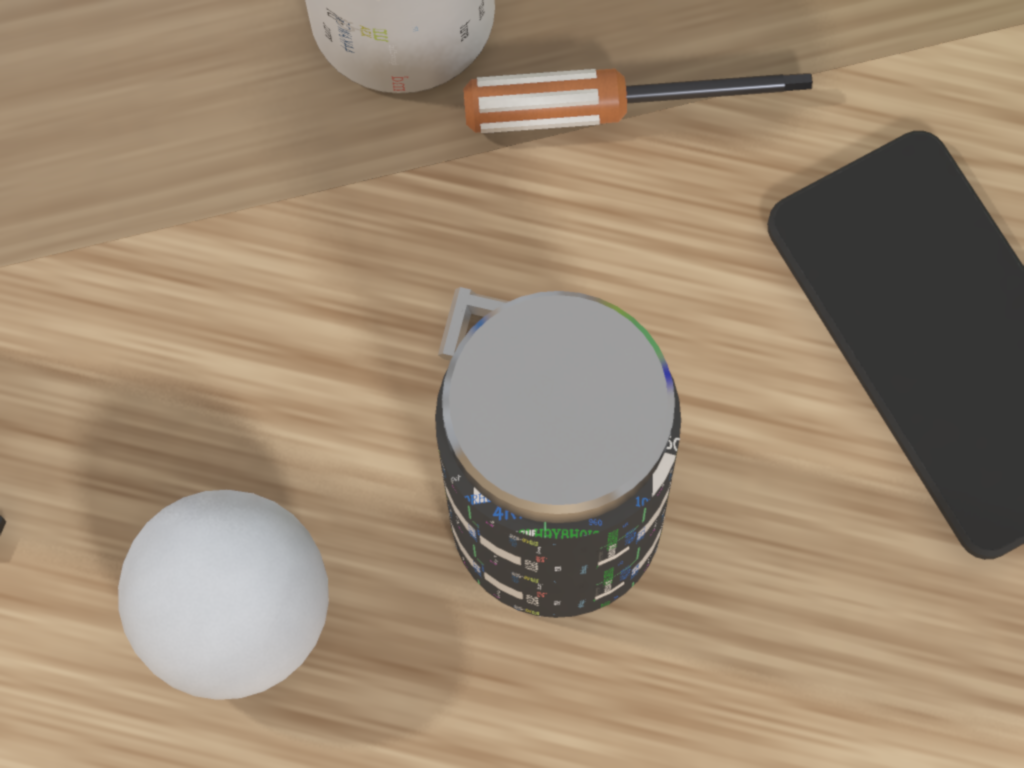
Where along the depth axis is the ball at pixel x=223, y=594, counting from the camera?
[A] 74.6 cm
[B] 141.1 cm
[C] 266.8 cm
[A]

How far away does the jar at pixel x=557, y=451 sit from the point where this was shot?
[A] 123.4 cm
[B] 68.0 cm
[B]

how far away is the phone at pixel x=923, y=322 from the camera in this shot
[A] 161.7 cm
[B] 82.8 cm
[B]

Depth comparison between pixel x=626, y=515 and the screwdriver at pixel x=593, y=97: which is farther?
[A] the screwdriver at pixel x=593, y=97
[B] pixel x=626, y=515
[A]

Pixel x=139, y=575: more than 110 cm from the lens or not?
[A] Yes
[B] No
[B]

